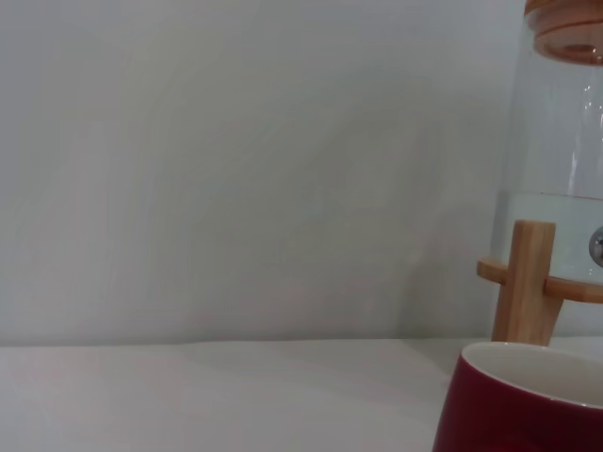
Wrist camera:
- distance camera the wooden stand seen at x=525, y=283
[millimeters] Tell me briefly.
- The range from the camera to the wooden stand seen at x=525, y=283 is 397 mm.
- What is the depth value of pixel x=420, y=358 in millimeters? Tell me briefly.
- Pixel x=420, y=358 is at a depth of 526 mm.
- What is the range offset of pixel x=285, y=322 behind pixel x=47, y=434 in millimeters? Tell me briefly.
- The front-to-back separation from pixel x=47, y=434 back to pixel x=285, y=322 is 231 mm.
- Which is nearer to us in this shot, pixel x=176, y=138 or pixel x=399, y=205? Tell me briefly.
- In the comparison between pixel x=176, y=138 and pixel x=399, y=205, the closer to the camera is pixel x=176, y=138.
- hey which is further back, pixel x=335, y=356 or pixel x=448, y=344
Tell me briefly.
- Of pixel x=335, y=356 and pixel x=448, y=344, the one with the larger depth is pixel x=448, y=344.
